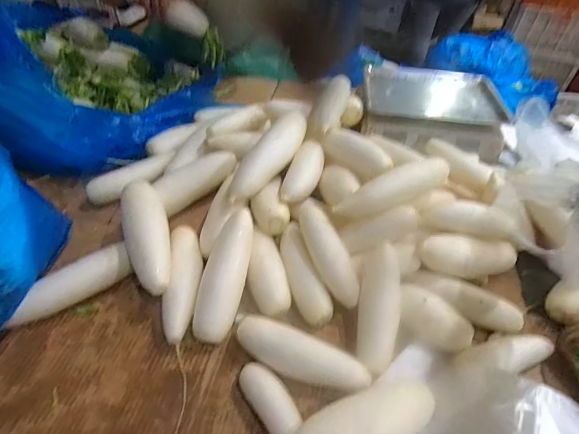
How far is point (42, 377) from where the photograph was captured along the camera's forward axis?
1.770 ft

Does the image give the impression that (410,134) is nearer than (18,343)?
No

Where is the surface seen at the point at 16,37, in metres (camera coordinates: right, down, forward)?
(-0.566, -0.372, 0.780)

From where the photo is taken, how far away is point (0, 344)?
1.848 feet

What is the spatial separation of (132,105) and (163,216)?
0.518 metres

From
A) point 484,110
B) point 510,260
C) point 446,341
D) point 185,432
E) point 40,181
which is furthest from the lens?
point 484,110

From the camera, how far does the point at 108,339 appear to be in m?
0.582

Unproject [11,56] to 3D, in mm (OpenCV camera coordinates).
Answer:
(-576, -333, 780)

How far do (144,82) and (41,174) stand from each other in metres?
0.394

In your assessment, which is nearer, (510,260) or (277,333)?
(277,333)

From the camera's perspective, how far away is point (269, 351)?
20.36 inches

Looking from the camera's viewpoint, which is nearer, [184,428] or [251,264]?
[184,428]

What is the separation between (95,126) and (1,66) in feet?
0.701

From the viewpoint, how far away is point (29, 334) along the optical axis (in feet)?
1.889

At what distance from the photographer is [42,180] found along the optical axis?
2.573 feet

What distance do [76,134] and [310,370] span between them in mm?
669

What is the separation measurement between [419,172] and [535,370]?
0.353m

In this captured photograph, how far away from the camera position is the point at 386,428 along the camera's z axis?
0.447m

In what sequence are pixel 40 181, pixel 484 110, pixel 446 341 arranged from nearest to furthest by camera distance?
pixel 446 341 → pixel 40 181 → pixel 484 110

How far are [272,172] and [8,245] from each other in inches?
16.76

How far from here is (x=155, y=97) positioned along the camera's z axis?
1.027 m

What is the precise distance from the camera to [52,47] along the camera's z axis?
94.8cm

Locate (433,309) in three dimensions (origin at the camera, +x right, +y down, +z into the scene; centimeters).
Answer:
(22.0, 14.1, 55.9)
